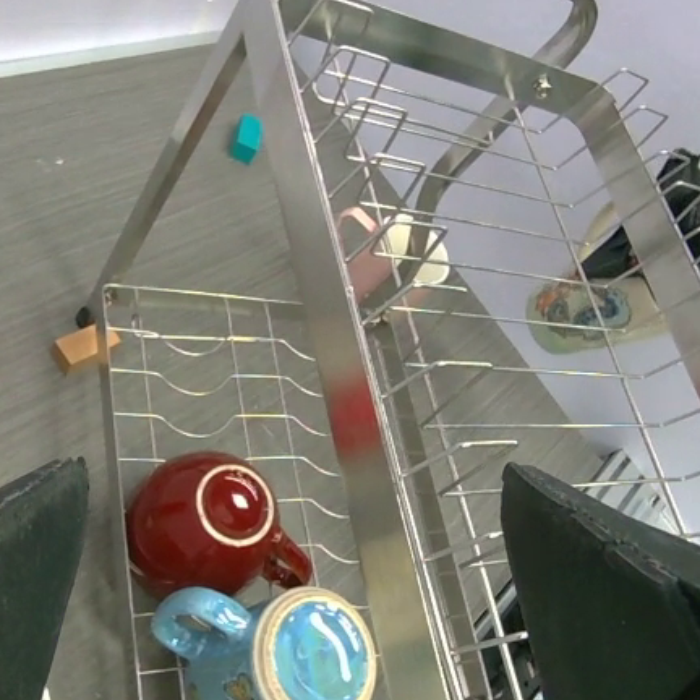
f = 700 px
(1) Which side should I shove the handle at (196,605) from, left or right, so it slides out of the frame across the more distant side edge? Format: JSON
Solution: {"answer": "left"}
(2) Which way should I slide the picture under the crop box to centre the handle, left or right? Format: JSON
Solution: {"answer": "right"}
